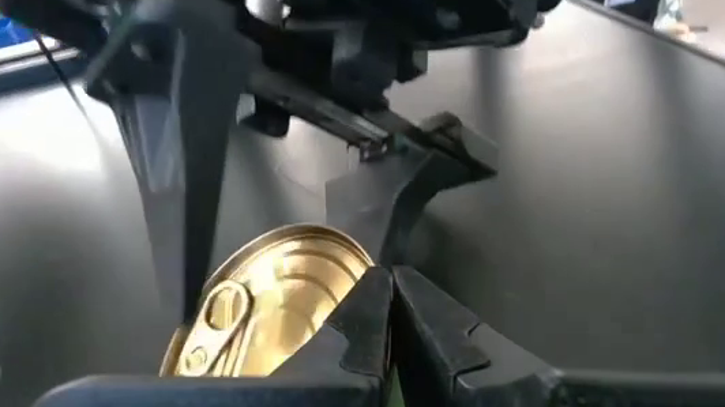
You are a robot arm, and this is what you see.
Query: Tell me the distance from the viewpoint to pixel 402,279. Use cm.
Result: About 9.5 cm from the camera.
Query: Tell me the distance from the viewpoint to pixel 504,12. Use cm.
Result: About 12.0 cm from the camera.
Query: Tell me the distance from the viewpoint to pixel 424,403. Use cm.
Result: About 7.4 cm from the camera.
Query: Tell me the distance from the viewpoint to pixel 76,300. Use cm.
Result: About 21.3 cm from the camera.
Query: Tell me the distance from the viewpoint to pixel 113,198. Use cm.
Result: About 27.8 cm from the camera.
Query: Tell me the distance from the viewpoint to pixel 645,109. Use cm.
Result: About 26.6 cm from the camera.
